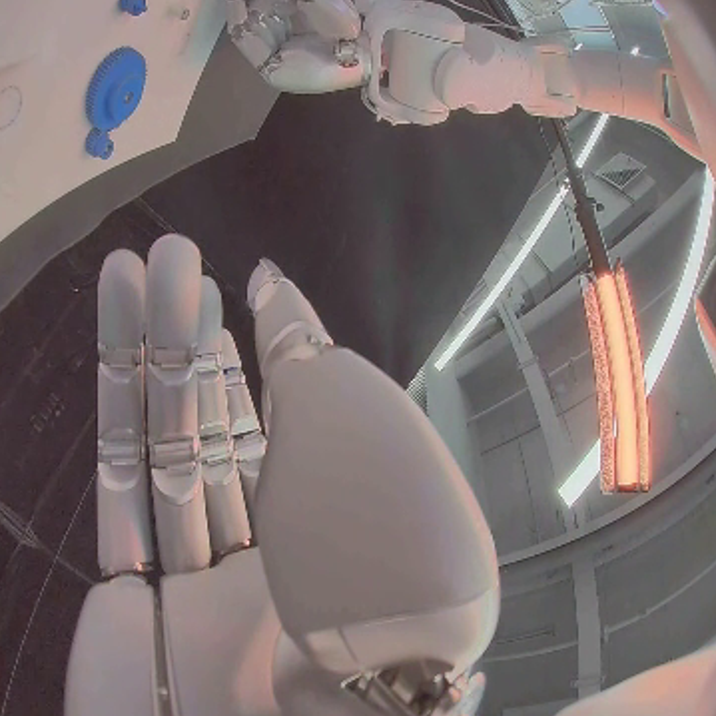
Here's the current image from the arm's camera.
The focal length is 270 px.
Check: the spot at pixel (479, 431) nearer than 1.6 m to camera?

No.

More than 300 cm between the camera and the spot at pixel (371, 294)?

No.

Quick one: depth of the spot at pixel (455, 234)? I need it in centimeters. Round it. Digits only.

120

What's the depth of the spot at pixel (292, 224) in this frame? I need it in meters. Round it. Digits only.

0.96

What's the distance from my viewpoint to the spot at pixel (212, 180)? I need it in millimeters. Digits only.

777

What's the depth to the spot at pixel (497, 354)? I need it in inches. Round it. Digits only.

114

